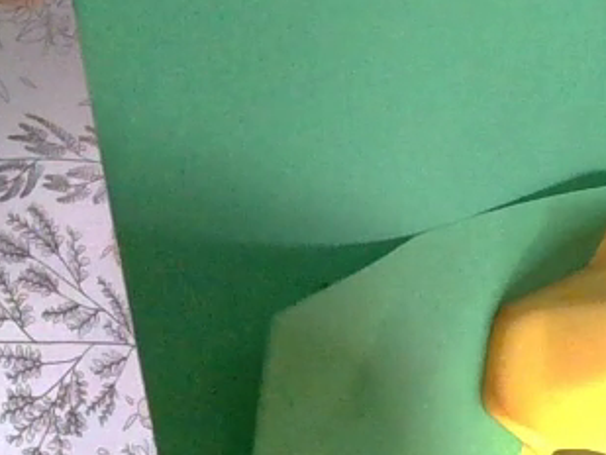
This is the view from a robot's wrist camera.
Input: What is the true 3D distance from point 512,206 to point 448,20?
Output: 29 millimetres
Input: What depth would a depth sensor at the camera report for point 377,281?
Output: 89 millimetres
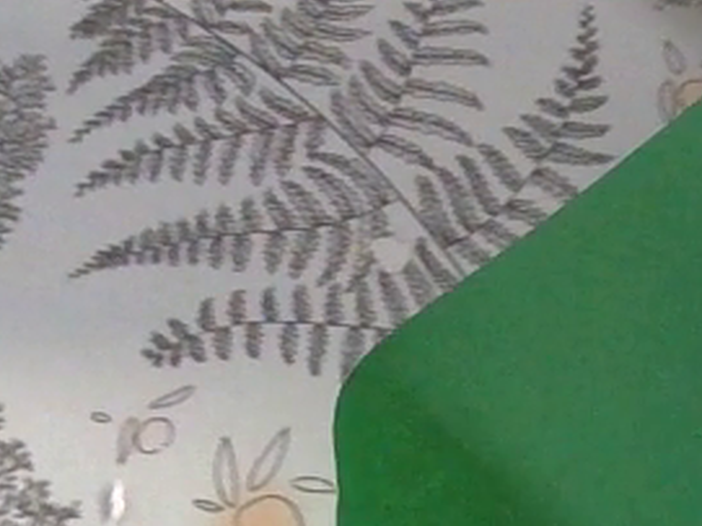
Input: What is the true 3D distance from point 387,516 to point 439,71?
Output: 83 millimetres
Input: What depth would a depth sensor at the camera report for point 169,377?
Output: 160 millimetres
